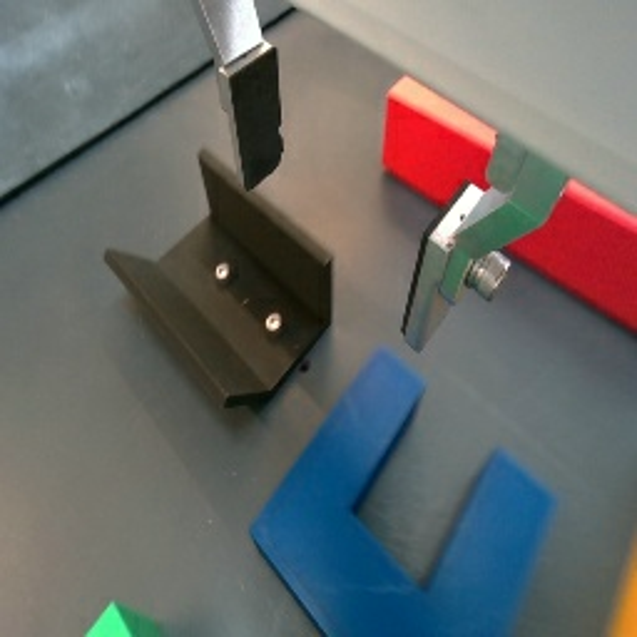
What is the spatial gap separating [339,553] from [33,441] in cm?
18.8

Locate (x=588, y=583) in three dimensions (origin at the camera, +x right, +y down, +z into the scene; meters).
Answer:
(0.134, 0.096, 0.186)

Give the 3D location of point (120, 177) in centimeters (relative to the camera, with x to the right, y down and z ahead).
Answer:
(-16.7, -9.2, 33.7)

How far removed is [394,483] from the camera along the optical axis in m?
0.21

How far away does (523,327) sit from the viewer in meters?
0.25

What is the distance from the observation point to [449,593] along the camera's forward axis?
0.522ft

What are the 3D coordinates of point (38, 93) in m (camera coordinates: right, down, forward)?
(-0.237, -0.147, 0.334)

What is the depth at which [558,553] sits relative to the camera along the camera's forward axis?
19.2cm

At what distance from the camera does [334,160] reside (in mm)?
338

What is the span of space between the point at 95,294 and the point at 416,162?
0.820 ft

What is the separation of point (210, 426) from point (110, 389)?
0.07 metres

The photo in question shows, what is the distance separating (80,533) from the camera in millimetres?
204

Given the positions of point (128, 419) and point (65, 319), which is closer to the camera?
point (128, 419)

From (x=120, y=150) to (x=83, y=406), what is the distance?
0.20 m

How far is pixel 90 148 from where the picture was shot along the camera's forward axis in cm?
35.9

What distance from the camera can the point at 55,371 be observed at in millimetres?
249

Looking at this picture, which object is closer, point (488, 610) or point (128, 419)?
point (488, 610)

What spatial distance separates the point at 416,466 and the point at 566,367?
110 millimetres

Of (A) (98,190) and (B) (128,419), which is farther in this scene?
(A) (98,190)

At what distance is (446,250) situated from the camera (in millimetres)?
107

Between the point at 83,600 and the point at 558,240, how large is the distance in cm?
31.4

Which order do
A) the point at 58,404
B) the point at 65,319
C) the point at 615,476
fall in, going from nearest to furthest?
the point at 615,476 → the point at 58,404 → the point at 65,319

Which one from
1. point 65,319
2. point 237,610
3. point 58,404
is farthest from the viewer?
point 65,319
